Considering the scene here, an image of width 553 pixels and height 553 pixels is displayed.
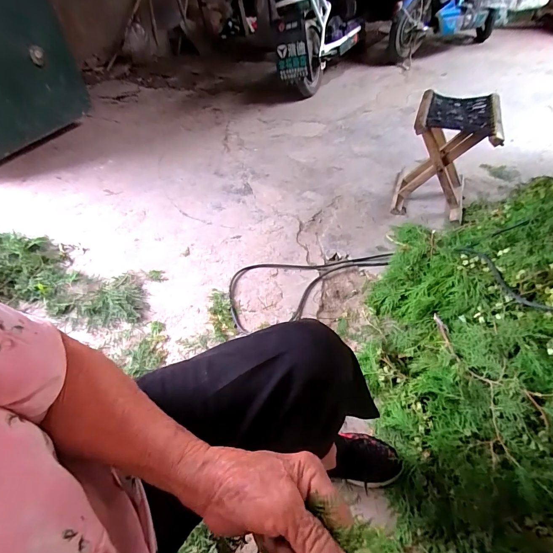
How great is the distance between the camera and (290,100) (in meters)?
2.038

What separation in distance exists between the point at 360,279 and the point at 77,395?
0.879 metres

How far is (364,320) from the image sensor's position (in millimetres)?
924

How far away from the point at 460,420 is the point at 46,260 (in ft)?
4.029

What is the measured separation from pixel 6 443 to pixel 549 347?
2.767 ft

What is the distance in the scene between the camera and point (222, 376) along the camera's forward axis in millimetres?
340

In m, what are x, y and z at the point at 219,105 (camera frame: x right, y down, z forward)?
(-0.366, -1.085, 1.989)

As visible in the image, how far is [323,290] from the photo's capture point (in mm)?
992

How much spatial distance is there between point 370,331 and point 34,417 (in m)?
0.795

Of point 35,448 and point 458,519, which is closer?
point 35,448

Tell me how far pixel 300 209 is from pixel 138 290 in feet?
2.151

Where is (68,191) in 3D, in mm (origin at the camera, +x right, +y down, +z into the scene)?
(-1046, -430, 1562)

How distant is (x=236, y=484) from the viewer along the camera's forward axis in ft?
0.727

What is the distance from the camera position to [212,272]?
106.9 centimetres

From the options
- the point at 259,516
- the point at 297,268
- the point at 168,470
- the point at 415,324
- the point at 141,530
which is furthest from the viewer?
the point at 297,268

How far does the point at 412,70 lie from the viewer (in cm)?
237.1

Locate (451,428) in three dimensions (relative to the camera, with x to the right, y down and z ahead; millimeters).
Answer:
(335, 292, 634)

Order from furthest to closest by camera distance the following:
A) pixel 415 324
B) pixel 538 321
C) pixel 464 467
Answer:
pixel 415 324
pixel 538 321
pixel 464 467

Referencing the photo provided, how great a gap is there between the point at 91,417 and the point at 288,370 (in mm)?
178

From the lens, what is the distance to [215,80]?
235.4 cm

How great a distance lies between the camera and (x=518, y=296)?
2.427 ft

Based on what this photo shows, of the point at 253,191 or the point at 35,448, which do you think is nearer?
the point at 35,448

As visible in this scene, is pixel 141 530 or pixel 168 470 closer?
pixel 168 470
